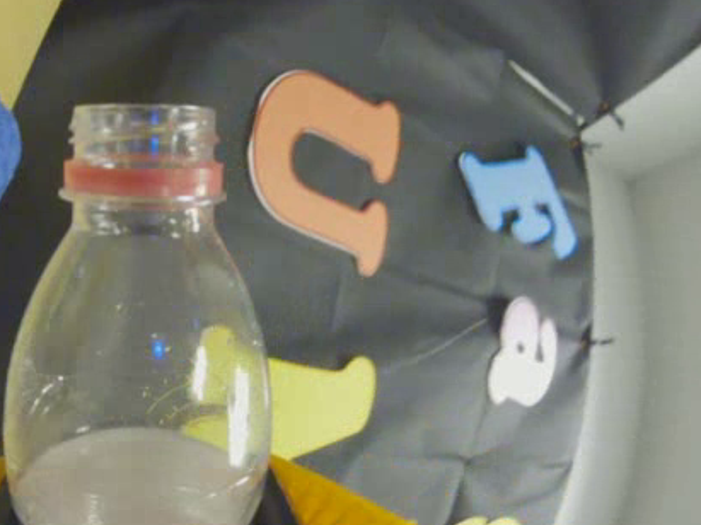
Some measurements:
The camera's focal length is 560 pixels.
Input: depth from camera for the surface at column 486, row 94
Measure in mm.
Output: 1348 mm
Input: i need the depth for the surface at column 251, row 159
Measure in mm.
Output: 835 mm
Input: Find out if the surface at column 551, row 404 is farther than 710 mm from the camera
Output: yes
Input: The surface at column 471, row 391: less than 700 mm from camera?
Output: no
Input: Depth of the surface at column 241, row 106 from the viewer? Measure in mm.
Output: 837 mm
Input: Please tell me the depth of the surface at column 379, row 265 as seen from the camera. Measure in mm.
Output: 975 mm
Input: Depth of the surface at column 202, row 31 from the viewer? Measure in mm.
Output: 818 mm
